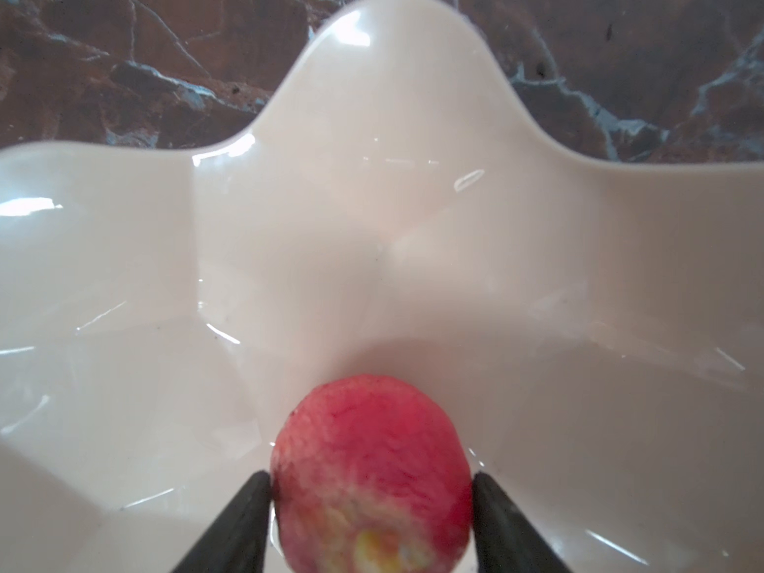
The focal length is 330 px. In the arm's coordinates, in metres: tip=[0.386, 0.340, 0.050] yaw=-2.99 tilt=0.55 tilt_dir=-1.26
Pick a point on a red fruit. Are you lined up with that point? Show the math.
Red fruit: at (370, 471)
Going straight down, the gripper lands at: (363, 487)
Gap right in the image: about 0.003 m
Gap up in the image: about 0.011 m
Image right, in the arm's axes = (cos(yaw), sin(yaw)) = (cos(-2.99), sin(-2.99)) = (-0.989, -0.151)
Image up, in the arm's axes = (-sin(yaw), cos(yaw)) = (0.151, -0.989)
Move = gap right * image right + gap up * image up = 0.003 * (-0.989, -0.151) + 0.011 * (0.151, -0.989) = (-0.001, -0.011) m
Target = tip + move = (0.386, 0.340) + (-0.001, -0.011) = (0.385, 0.329) m
Distance to move = sqrt((-0.001)^2 + (-0.011)^2) = 0.011 m
Lined up (within 0.02 m)? 0.011 < 0.02, so yes
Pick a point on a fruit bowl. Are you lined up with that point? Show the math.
Fruit bowl: at (616, 315)
Going straight down, the gripper lands at: (363, 487)
Gap right in the image: about 0.071 m
Gap up in the image: about 0.045 m
Image right, in the arm's axes = (cos(yaw), sin(yaw)) = (cos(-2.99), sin(-2.99)) = (-0.989, -0.151)
Image up, in the arm's axes = (-sin(yaw), cos(yaw)) = (0.151, -0.989)
Move = gap right * image right + gap up * image up = 0.071 * (-0.989, -0.151) + 0.045 * (0.151, -0.989) = (-0.063, -0.055) m
Target = tip + move = (0.386, 0.340) + (-0.063, -0.055) = (0.323, 0.285) m
Distance to move = sqrt((-0.063)^2 + (-0.055)^2) = 0.084 m
Lined up (within 0.02 m)? 0.084 >= 0.02, so no
